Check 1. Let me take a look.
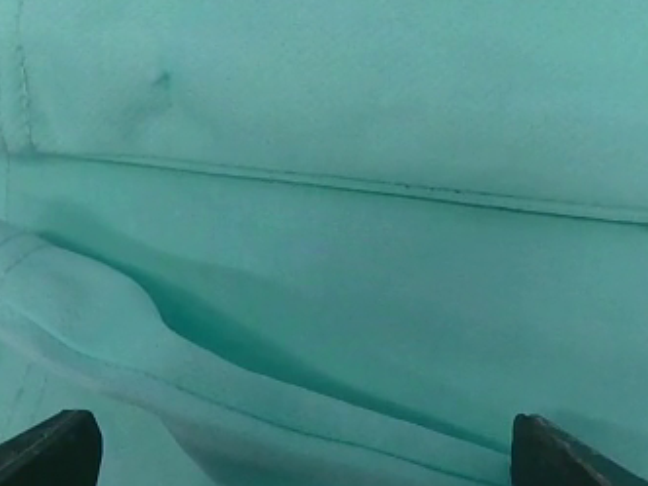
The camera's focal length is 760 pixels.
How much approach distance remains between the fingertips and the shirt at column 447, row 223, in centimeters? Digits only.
4.3
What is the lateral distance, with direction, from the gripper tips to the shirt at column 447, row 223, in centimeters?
right: 3.1
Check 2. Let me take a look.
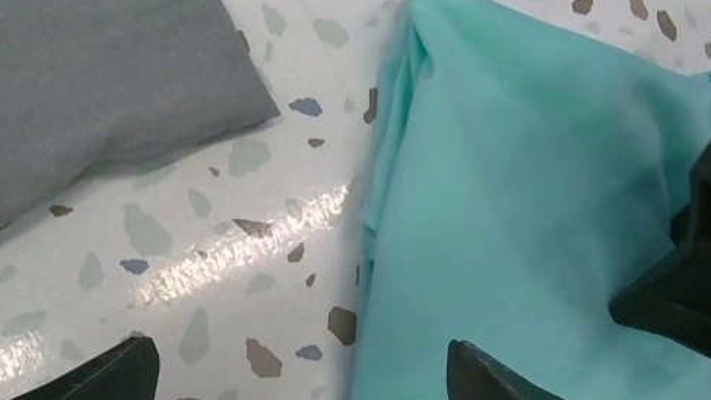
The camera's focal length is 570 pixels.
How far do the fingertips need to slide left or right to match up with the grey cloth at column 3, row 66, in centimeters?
left: 11.7
